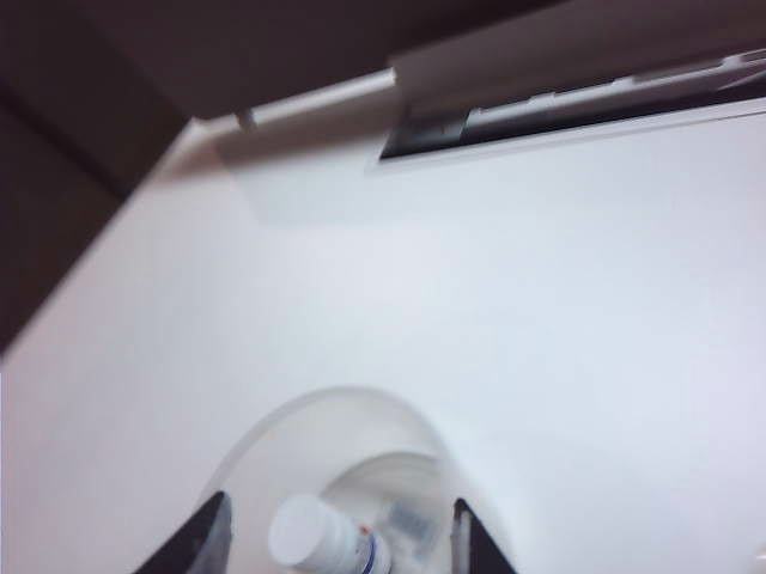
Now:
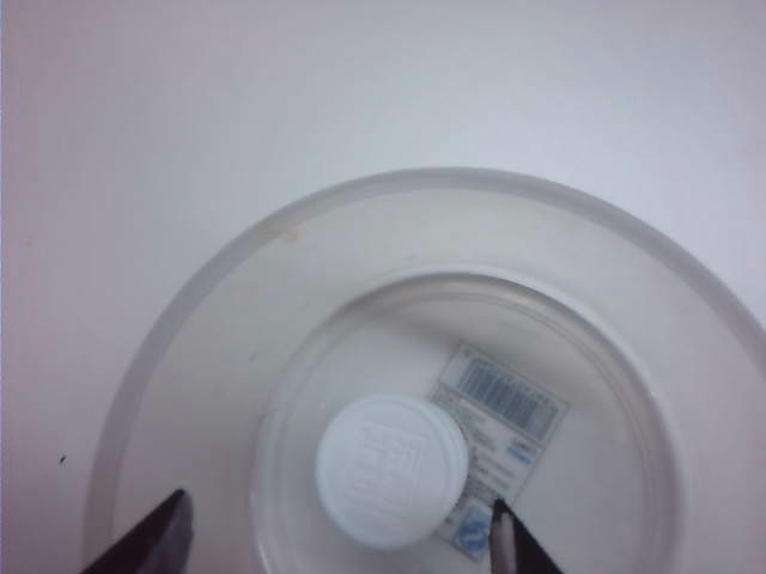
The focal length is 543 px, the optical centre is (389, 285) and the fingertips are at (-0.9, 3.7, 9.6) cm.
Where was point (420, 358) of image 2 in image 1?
[368, 507]
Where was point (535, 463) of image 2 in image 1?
[425, 561]
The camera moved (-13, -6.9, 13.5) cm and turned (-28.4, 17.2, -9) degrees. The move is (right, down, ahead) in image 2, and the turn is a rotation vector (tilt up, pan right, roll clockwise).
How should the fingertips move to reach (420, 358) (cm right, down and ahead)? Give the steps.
Match in image 1: (368, 507)
Lens distortion: small
Corrected for the turn = (368, 507) rotated by (28.4, -17.2, 9) degrees = (189, 211)
Disparity in x = 189 − 420 = -231 px
Pixels from centre = 189 − 389 = -200 px
Depth = (focal length × move right − pixels from centre × move ahead) / disparity = (543 × (-13) − (-200) × 13.5) / (-231) = (-7059 − (-2700)) / (-231) = -4359 / (-231) = 18.9 cm
Right of the camera = (x − centre x) × depth / focal length = (420 − 389) × 18.9 / 543 = 1.1 cm
Down from the camera = (y − centre y) × depth / focal length = (358 − 285) × 18.9 / 543 = 2.5 cm
Offset = (right, down, depth) − fingertips = (1.1, 2.5, 18.9) − (-0.9, 3.7, 9.6) = (2.0, -1.2, 9.3) cm
Between the fingers? no
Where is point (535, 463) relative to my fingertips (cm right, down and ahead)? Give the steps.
Match in image 1: (425, 561)
Lens distortion: small
Corrected for the turn = (425, 561) rotated by (28.4, -17.2, 9) degrees = (242, 264)
Disparity in x = 242 − 535 = -293 px
Pixels from centre = 242 − 389 = -147 px
Depth = (focal length × move right − pixels from centre × move ahead) / disparity = (543 × (-13) − (-147) × 13.5) / (-293) = (-7059 − (-1984.5)) / (-293) = -5074.5 / (-293) = 17.3 cm
Right of the camera = (x − centre x) × depth / focal length = (535 − 389) × 17.3 / 543 = 4.7 cm
Down from the camera = (y − centre y) × depth / focal length = (463 − 285) × 17.3 / 543 = 5.7 cm
Offset = (right, down, depth) − fingertips = (4.7, 5.7, 17.3) − (-0.9, 3.7, 9.6) = (5.6, 2.0, 7.7) cm
Between the fingers? no
